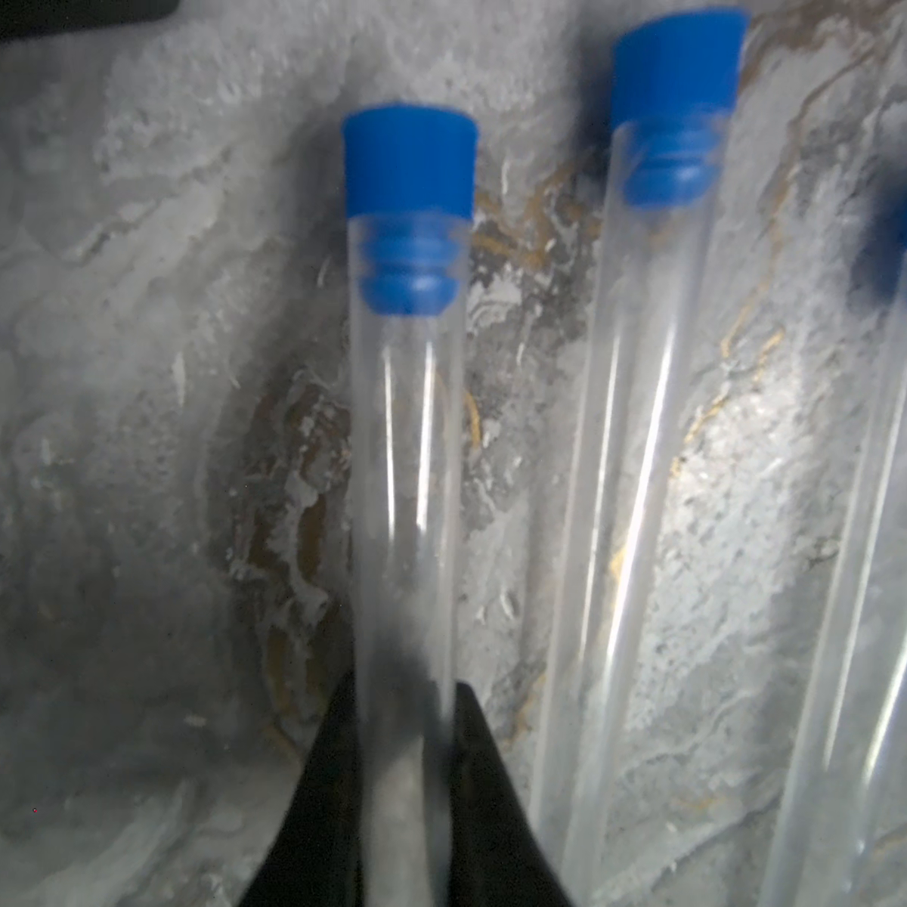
Question: Which sideways direction is away from the marble at column 23, row 272 for the gripper, left or right?
Options: right | left
Answer: right

Question: Considering only down and up in the image, which one backs the gripper off from the marble at column 23, row 272?
Options: down | up
Answer: down

